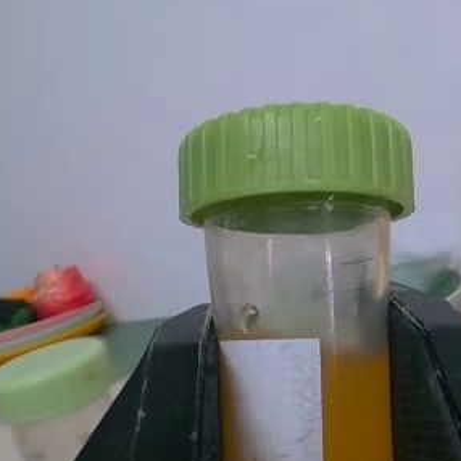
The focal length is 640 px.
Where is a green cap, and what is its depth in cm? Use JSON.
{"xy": [302, 147], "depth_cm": 7.8}
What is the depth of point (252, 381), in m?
0.082
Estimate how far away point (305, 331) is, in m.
0.082
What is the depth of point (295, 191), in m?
0.078
